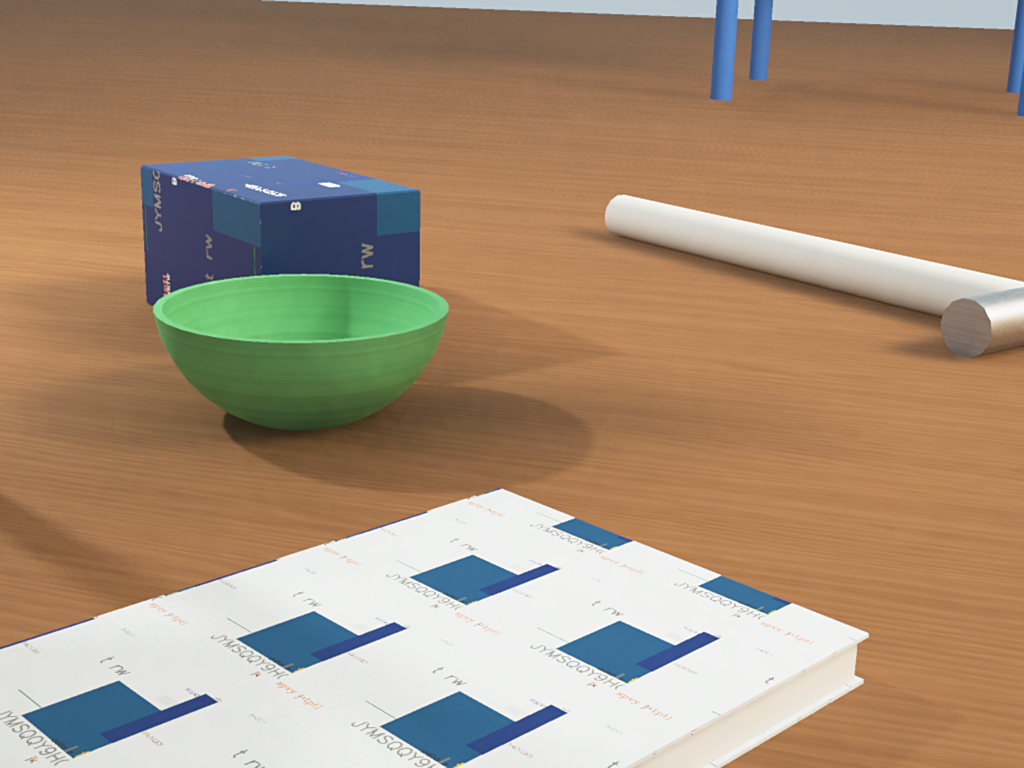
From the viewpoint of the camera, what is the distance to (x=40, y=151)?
1.188 m

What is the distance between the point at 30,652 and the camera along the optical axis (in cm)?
31.5

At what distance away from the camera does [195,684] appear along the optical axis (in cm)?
30.3

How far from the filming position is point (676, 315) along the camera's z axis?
0.692m

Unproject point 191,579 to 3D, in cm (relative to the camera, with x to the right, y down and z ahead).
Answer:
(-8.7, 5.3, 38.5)

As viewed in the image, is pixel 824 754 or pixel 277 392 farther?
pixel 277 392

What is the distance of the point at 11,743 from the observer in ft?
0.914

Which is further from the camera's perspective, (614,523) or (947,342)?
(947,342)

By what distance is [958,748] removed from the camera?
31.2cm

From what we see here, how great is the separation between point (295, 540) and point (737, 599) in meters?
0.134

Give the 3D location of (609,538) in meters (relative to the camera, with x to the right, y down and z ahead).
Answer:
(0.027, 0.042, 0.387)

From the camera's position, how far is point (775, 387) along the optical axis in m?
0.578

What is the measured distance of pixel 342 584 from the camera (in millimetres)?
354

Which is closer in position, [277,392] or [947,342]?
[277,392]

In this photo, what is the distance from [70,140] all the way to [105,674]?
104.2cm

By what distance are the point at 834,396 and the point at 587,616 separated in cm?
25.9

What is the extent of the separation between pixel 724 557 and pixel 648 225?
0.465 m
